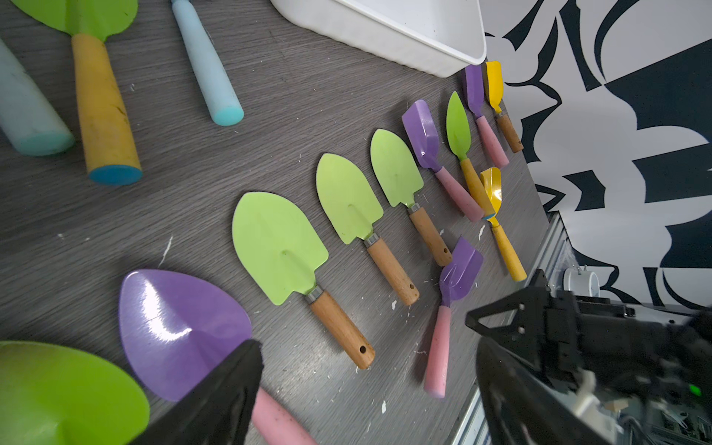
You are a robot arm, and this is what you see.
How far laterally do the gripper fingers have to travel to be aligned with the purple shovel blade at (184,323)? In centimetres, please.
left 13.4
Relative move from jaws to the white storage box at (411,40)? In centimetres, please.
right 6.2, then up 12.9, then forward 31.3
How much further along its pointing direction must the tool tip go to reach the level of the purple shovel blade at (184,323)? In centimetres, please.
6.8
